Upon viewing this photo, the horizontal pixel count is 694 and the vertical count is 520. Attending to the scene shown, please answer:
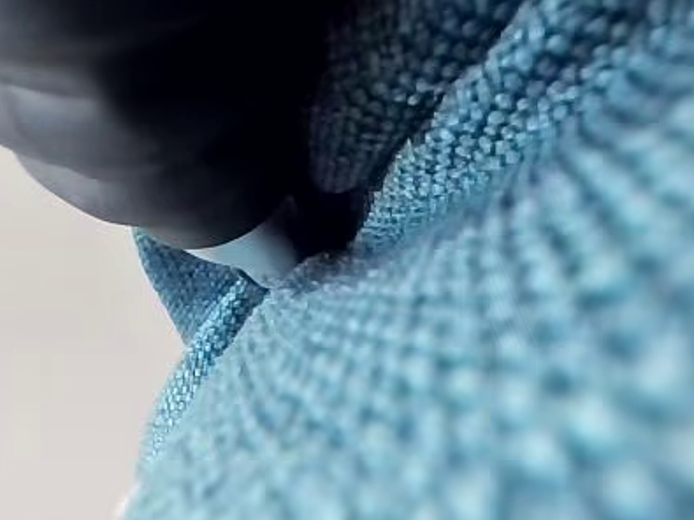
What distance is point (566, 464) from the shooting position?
0.042 m

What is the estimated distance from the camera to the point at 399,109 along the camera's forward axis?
6.6 centimetres

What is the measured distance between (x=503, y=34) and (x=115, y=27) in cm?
4.0

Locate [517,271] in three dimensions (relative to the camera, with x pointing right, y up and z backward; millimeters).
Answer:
(17, -1, -53)

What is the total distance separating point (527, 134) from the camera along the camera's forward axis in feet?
0.197

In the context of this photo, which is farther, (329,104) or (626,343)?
(329,104)

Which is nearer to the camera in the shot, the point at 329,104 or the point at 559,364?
the point at 559,364

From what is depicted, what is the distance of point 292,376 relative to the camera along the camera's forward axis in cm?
7.0

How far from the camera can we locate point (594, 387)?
0.141 ft

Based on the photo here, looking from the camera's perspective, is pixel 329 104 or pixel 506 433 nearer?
pixel 506 433

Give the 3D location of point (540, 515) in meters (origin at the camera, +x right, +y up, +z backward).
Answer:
(0.015, -0.020, -0.042)

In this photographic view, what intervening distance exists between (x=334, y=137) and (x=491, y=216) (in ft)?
0.079

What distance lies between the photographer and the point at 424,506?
0.047 meters

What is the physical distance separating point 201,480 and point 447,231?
0.043 metres

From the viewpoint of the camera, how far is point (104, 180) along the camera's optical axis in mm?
66

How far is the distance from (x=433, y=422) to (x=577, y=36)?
0.041 meters

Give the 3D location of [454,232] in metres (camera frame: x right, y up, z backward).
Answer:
(0.013, 0.003, -0.064)

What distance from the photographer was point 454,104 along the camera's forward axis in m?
0.062

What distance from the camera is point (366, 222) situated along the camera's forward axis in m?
0.080
